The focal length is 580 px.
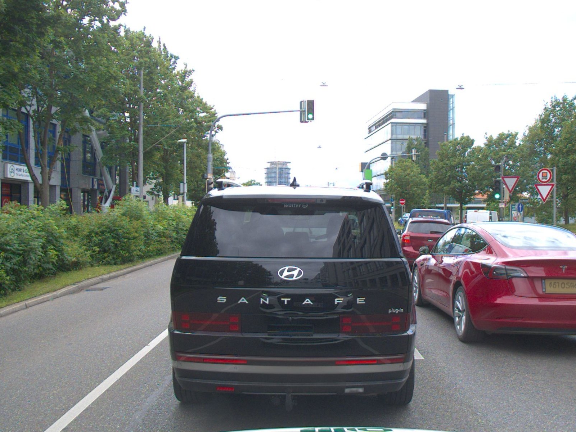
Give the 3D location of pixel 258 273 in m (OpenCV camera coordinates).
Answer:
(-0.19, 0.35, 3.75)

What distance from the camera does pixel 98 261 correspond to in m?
15.8

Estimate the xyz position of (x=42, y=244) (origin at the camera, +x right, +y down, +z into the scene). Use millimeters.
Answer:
(-4798, 537, 11610)

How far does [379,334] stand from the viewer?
3.82 metres

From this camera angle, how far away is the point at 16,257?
10955mm

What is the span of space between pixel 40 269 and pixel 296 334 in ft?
34.4

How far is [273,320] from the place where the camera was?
372 centimetres

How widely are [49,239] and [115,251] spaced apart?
10.3ft

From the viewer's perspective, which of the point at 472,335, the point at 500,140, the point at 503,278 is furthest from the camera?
the point at 500,140

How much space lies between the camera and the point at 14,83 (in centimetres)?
2161

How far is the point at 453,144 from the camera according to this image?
6355cm

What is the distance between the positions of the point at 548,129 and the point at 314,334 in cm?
6465

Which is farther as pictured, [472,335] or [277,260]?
[472,335]

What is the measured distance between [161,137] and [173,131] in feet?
12.4

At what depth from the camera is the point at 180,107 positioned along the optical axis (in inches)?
1858

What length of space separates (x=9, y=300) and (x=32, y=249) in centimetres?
134

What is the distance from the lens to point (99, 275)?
1432 cm

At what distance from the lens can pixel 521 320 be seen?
602cm

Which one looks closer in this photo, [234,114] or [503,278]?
[503,278]

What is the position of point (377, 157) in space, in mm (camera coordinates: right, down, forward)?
(7168, -4485, 46334)

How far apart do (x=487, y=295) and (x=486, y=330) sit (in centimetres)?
38

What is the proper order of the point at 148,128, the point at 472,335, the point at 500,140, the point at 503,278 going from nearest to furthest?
1. the point at 503,278
2. the point at 472,335
3. the point at 148,128
4. the point at 500,140

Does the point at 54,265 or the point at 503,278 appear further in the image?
the point at 54,265
